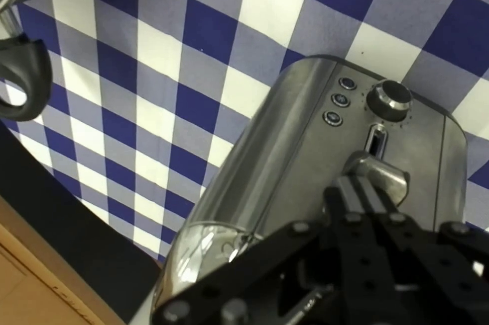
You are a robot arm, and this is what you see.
<question>Confirm or deny: the round knob is wider than 0.5 inches.</question>
<answer>yep</answer>
